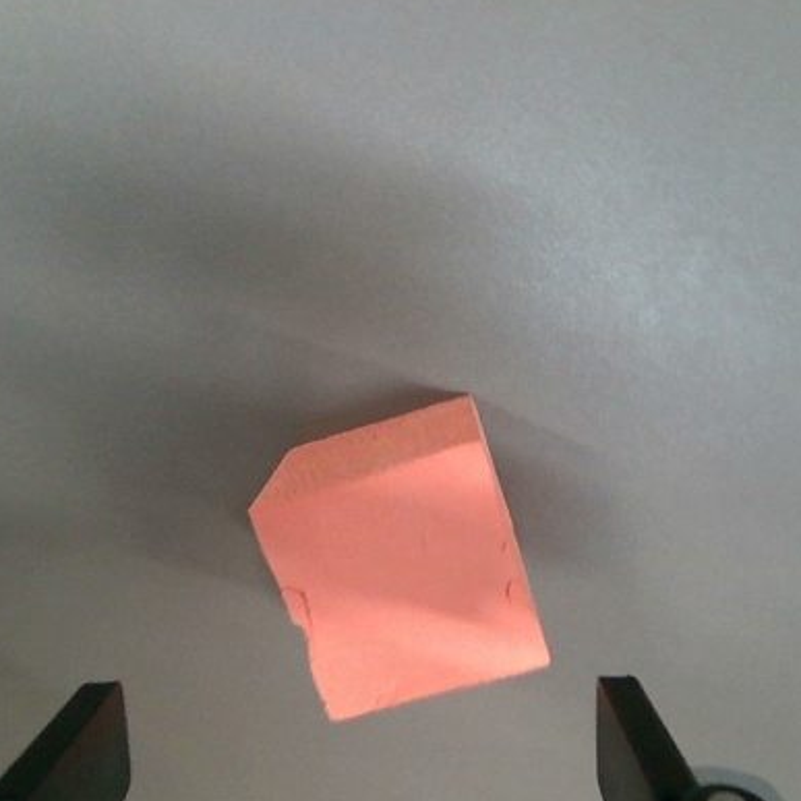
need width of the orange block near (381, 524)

0.060 m

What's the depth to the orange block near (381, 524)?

0.198 m

